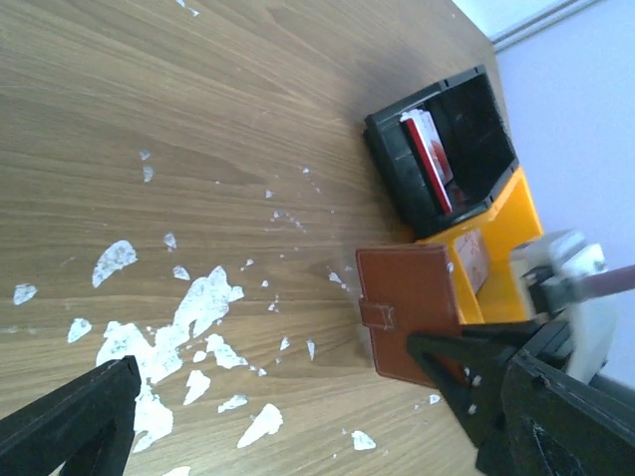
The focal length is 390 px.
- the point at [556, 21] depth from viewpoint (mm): 716
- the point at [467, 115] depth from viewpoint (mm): 450
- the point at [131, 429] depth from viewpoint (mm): 93
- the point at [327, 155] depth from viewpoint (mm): 329
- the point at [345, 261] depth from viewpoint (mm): 319
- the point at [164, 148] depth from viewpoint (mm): 226
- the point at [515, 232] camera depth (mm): 471
